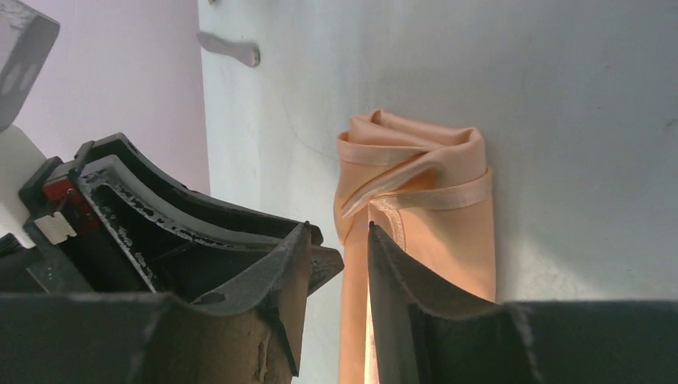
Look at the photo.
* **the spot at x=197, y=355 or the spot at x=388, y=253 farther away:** The spot at x=388, y=253
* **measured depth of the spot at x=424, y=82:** 16.1 centimetres
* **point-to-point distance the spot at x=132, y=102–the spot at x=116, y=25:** 10.1 centimetres
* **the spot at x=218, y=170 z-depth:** 47.1 centimetres
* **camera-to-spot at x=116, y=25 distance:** 44.7 centimetres
